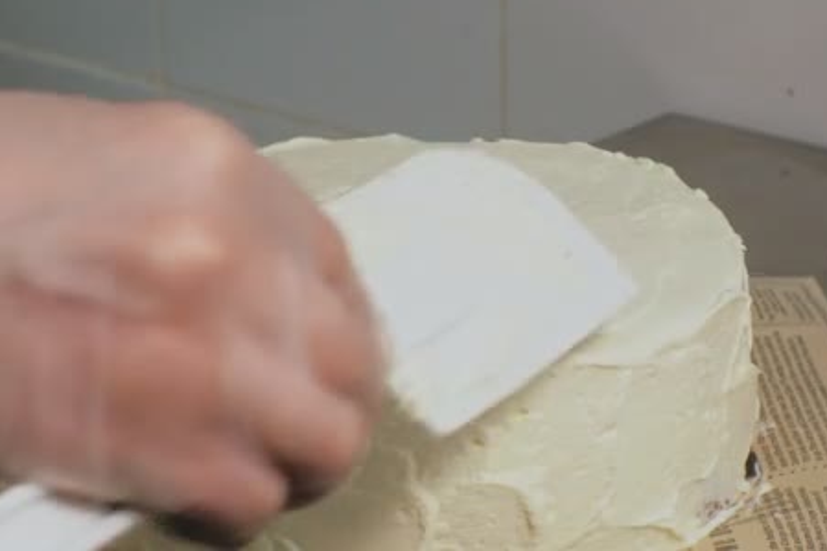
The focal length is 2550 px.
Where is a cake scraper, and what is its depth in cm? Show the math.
Pixel: (474, 281)
Endpoints: (382, 174), (547, 365)
Size in pixels = √((547 - 382)² + (365 - 174)²) = 252 px
Physical size ≈ 6.3 cm
Distance from the camera = focal length × physical size / size in pixels = 2550 × 6.3 / 252 = 63.8 cm
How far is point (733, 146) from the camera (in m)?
0.94
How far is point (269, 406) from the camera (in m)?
0.50
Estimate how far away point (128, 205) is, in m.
0.49
